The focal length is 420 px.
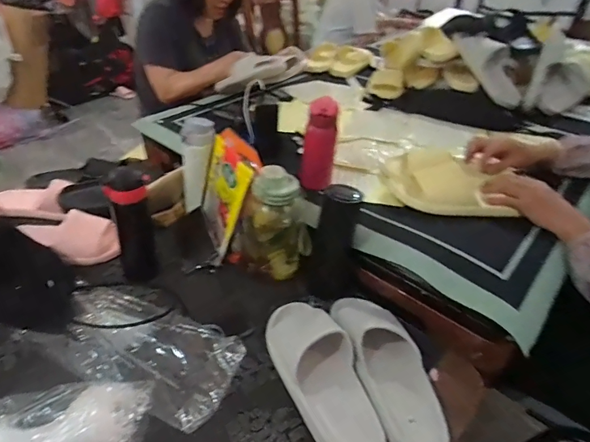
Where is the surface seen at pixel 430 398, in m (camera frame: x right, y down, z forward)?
(0.182, 0.241, 0.610)

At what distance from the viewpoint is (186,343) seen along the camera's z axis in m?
0.642

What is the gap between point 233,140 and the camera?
2.782ft

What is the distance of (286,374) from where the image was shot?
61.5 centimetres

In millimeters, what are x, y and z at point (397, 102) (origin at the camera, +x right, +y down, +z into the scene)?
(335, -399, 1410)

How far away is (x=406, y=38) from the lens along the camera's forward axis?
1.342m

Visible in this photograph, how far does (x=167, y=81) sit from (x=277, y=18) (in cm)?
116.4

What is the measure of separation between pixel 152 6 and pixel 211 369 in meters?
1.127

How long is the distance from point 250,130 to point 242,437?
0.636 m

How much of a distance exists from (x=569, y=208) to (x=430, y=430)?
0.470m

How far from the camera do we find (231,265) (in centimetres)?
80.9

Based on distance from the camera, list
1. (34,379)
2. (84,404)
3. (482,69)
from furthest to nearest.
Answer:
(482,69) > (34,379) > (84,404)

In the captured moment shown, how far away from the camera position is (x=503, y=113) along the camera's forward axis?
1184 mm

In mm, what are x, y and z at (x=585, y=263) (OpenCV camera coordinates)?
(471, 66, 742)

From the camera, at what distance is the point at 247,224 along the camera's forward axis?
74.3cm

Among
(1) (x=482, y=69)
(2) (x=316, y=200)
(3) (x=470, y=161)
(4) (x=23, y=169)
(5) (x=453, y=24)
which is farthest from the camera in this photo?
(4) (x=23, y=169)

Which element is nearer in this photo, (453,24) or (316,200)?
(316,200)

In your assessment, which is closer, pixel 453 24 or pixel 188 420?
pixel 188 420

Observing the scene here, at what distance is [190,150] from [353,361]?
1.633 ft

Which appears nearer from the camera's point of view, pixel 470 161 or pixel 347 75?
pixel 470 161

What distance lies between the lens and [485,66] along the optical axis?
1225mm

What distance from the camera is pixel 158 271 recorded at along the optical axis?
736mm

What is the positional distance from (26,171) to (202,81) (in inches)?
54.89
